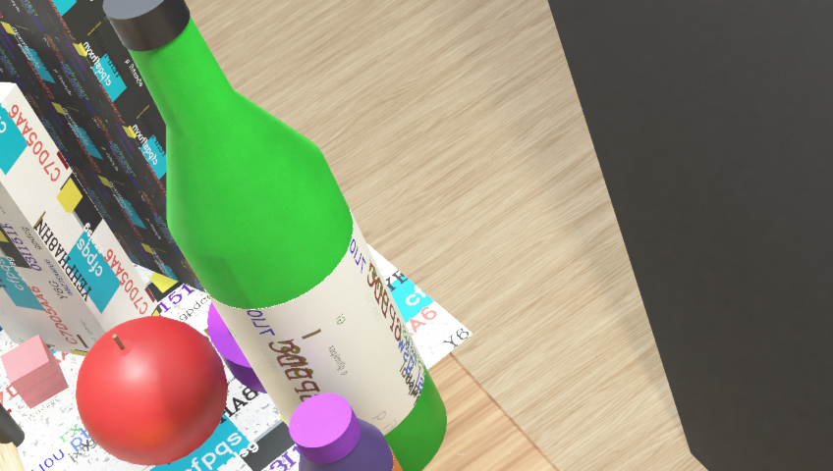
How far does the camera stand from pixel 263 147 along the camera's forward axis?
2.217ft

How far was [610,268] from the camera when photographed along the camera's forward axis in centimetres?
209.7

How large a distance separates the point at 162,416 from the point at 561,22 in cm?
68.4

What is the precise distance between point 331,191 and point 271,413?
0.676 ft

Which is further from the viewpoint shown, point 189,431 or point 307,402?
point 189,431

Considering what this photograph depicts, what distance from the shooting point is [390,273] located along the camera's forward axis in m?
0.914

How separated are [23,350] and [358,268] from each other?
287 millimetres

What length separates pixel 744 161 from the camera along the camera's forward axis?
122.1cm

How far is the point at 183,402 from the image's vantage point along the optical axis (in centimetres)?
82.3

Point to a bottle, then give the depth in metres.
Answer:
(277, 241), 0.684 metres

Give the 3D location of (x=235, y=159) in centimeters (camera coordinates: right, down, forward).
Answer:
(-7.6, -3.2, 66.9)

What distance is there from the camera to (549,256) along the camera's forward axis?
214.3 centimetres

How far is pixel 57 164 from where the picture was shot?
0.856 meters

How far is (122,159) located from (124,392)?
133 millimetres

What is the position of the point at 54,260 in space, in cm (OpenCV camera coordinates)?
(-19.5, 1.4, 86.4)

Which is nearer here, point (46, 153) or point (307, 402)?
point (307, 402)

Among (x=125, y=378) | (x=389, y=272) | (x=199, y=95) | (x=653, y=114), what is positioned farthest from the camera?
(x=653, y=114)

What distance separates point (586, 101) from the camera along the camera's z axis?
1.454 metres
